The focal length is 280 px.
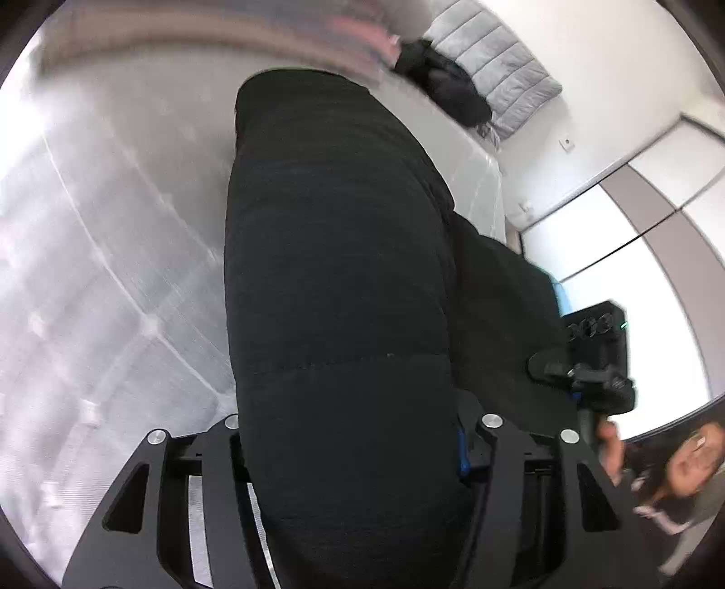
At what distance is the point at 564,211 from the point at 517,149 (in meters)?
0.514

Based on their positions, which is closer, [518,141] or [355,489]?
[355,489]

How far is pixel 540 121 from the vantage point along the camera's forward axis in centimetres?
109.0

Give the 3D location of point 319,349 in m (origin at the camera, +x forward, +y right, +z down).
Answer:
(0.082, -0.012, 0.015)

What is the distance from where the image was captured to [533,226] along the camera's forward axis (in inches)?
64.90

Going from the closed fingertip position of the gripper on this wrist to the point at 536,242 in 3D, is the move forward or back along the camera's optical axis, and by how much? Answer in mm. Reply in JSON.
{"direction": "forward", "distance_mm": 1438}

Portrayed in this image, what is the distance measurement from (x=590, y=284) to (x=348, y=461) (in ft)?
5.098

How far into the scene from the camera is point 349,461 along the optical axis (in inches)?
2.61

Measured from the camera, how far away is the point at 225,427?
8.1 centimetres

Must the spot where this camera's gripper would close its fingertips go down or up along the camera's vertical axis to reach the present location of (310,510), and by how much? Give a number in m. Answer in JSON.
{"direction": "down", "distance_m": 0.022}

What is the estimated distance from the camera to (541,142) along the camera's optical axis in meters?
1.183

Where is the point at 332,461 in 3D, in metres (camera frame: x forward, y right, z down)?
(0.066, -0.007, 0.044)

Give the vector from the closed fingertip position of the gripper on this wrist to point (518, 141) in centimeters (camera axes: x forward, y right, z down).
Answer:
(112.6, 92.4, -95.3)

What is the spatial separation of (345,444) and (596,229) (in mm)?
1746

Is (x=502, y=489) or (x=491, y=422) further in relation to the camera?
(x=491, y=422)

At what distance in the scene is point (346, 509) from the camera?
58mm

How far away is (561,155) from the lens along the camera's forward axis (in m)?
1.178

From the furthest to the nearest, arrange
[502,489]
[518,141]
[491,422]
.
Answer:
1. [518,141]
2. [491,422]
3. [502,489]

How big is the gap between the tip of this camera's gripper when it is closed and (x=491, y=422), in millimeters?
66

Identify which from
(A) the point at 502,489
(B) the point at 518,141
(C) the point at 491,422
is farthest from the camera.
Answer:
(B) the point at 518,141

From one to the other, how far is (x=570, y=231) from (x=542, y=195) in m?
0.313

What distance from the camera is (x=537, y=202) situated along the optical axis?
1.515m

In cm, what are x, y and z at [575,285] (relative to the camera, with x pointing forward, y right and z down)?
(117.1, 114.2, -7.0)

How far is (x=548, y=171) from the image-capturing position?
1302mm

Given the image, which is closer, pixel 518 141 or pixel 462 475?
pixel 462 475

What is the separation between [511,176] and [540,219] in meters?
0.390
